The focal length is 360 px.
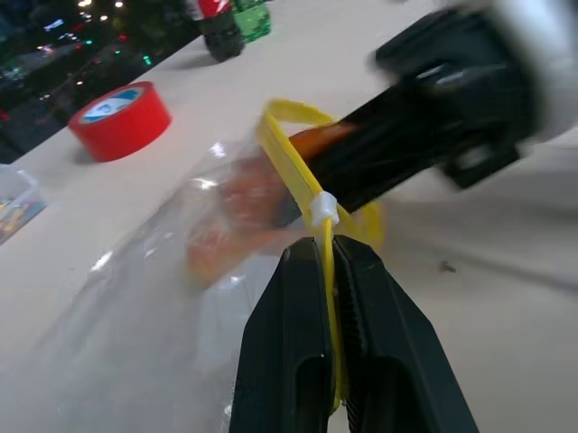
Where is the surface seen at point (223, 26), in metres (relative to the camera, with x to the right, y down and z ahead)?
(-0.094, -0.272, 0.495)

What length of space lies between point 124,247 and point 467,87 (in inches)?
9.35

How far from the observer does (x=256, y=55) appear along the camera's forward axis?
0.505 meters

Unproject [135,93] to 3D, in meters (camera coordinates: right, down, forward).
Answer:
(-0.188, -0.154, 0.429)

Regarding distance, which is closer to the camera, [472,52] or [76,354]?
[472,52]

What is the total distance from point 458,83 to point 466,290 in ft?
0.295

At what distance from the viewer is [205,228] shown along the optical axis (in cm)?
24.1

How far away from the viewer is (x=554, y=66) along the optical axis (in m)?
0.103

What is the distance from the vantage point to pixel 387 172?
13.8 centimetres

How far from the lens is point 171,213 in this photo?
0.270 metres

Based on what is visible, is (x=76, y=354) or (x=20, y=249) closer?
(x=76, y=354)

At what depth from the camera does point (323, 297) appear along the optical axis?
68 millimetres

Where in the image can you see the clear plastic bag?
(135, 308)

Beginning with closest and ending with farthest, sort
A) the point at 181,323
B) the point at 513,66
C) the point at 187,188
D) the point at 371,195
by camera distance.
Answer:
the point at 513,66 < the point at 371,195 < the point at 181,323 < the point at 187,188

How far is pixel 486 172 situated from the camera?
13.3cm

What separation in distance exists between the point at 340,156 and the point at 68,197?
34.2 centimetres

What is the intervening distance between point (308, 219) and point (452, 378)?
61 millimetres

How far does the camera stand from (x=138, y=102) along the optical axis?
1.269 feet
